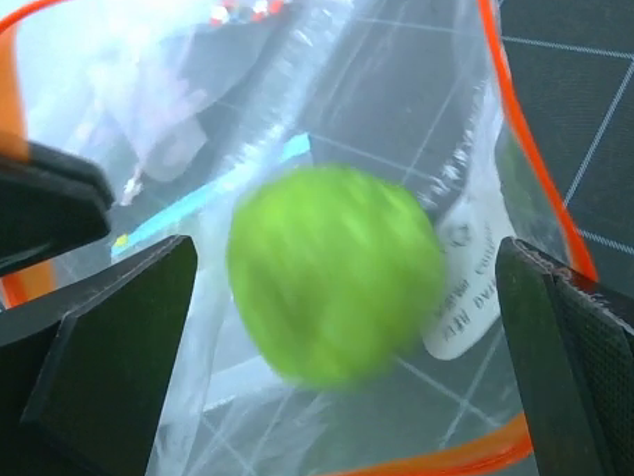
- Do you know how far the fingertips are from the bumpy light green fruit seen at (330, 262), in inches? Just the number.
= 1.4
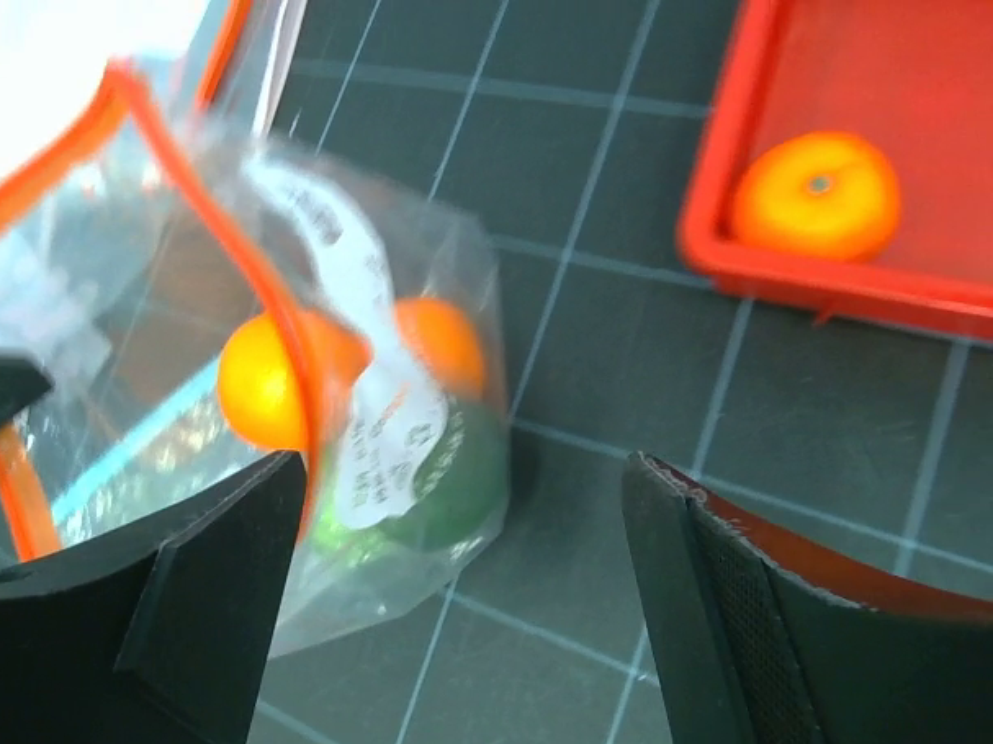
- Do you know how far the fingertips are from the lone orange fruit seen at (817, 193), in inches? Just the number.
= 9.8
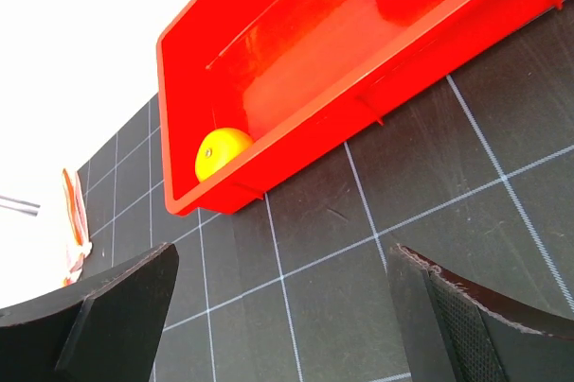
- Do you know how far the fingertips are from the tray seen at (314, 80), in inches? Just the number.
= 11.8
